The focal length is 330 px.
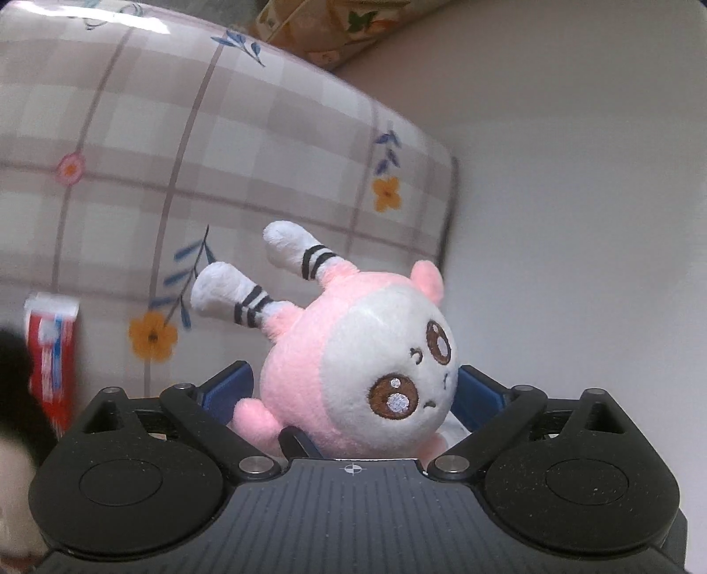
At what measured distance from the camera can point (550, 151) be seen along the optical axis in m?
0.269

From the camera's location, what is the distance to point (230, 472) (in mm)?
61

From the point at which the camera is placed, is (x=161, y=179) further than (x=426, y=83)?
No

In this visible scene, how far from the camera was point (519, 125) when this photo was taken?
296 mm

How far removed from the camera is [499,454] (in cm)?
6.7

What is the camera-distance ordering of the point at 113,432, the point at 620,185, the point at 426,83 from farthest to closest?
the point at 426,83 > the point at 620,185 > the point at 113,432

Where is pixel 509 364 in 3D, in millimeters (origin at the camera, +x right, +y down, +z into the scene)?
(151, 72, 295)

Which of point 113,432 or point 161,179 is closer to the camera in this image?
point 113,432

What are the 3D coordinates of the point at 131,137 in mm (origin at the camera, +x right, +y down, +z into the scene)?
(-128, -88, 142)

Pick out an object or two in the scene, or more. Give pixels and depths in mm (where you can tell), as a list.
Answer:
- red-and-white packet (51, 353)
- white wall (575, 220): 250 mm
- pink plush toy (353, 376)
- checked floral bedding (176, 176): 164 mm

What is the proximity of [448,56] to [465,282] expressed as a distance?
13.10 inches

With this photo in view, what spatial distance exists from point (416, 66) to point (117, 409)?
552 mm

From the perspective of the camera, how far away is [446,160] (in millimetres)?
285

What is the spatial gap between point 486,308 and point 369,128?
21.0cm

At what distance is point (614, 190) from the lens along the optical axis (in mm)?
217

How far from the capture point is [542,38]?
0.841ft

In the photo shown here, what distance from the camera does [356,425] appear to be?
0.368ft

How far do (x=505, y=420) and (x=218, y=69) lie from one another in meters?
0.230
